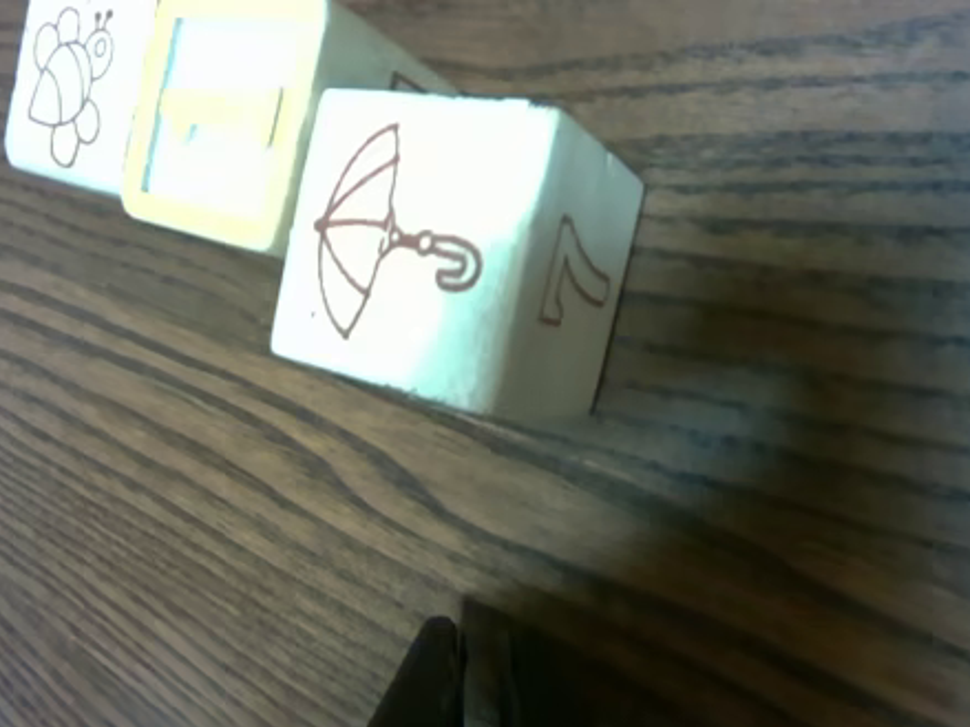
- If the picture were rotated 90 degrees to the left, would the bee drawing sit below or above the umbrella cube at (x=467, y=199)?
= below
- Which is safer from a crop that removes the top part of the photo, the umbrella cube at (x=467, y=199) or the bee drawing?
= the umbrella cube
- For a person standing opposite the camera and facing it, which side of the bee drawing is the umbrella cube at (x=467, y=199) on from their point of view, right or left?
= left
